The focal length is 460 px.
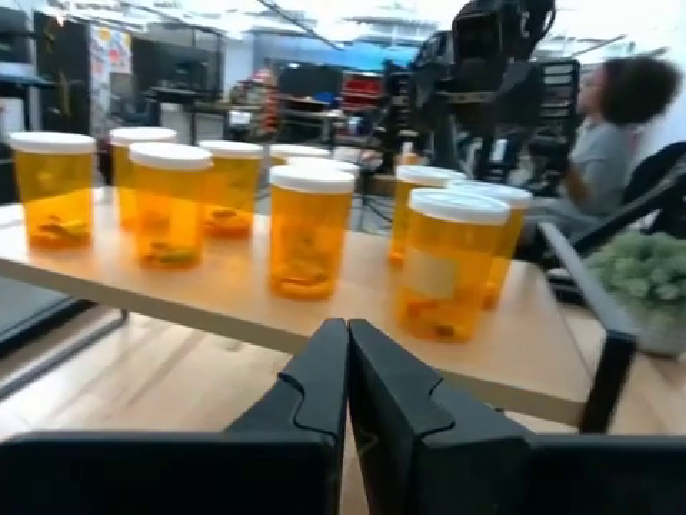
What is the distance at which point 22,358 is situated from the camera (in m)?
0.398

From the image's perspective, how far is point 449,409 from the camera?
0.214 ft

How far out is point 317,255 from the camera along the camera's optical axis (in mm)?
244

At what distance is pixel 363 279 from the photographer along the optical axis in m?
0.295

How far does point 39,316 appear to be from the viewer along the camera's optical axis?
17.25 inches

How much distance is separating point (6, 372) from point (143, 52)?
14.758 feet

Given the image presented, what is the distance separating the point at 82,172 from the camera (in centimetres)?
26.9

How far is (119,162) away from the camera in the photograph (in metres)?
0.308

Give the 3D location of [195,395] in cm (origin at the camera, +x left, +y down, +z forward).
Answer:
(12.7, 11.8, 38.6)

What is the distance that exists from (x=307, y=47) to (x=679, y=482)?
4.225 metres

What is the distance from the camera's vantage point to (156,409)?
0.362 m

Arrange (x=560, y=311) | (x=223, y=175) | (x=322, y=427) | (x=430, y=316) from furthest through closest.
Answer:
(x=223, y=175)
(x=560, y=311)
(x=430, y=316)
(x=322, y=427)

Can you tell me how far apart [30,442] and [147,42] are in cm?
484.9

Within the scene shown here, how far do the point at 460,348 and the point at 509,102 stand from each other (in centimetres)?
31.6

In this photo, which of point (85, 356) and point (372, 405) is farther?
point (85, 356)

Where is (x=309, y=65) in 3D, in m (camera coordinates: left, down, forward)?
(0.289, -1.618, 3.890)

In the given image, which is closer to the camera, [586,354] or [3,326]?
[586,354]

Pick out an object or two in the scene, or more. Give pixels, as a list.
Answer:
- seated person (609, 120)
